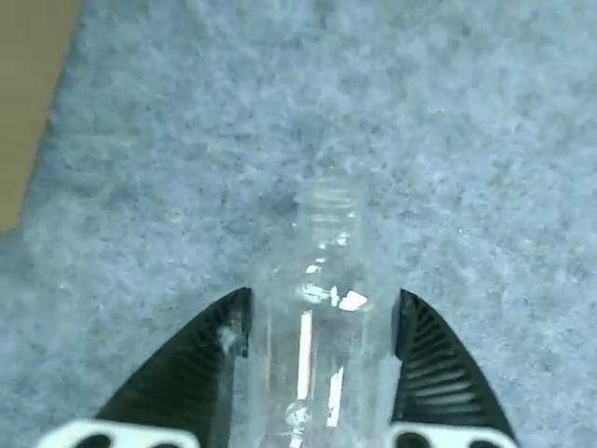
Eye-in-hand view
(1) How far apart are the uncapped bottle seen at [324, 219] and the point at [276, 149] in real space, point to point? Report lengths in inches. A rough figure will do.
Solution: 1
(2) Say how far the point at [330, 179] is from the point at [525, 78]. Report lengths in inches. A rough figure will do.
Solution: 2
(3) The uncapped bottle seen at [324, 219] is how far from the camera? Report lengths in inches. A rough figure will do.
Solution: 5
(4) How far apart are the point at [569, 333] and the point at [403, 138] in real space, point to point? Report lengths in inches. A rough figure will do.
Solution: 3
